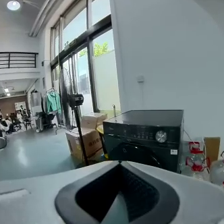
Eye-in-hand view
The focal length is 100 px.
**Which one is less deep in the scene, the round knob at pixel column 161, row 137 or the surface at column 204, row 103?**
round knob at pixel column 161, row 137

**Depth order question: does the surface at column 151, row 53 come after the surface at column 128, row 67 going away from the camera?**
no

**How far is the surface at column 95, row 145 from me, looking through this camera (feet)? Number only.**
5.8

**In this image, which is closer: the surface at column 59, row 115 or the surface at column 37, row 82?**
surface at column 59, row 115

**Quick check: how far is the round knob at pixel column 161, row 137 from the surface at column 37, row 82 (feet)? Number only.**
17.9

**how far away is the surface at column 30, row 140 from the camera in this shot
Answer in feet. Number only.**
9.1

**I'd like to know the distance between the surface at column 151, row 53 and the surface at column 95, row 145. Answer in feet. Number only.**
5.5

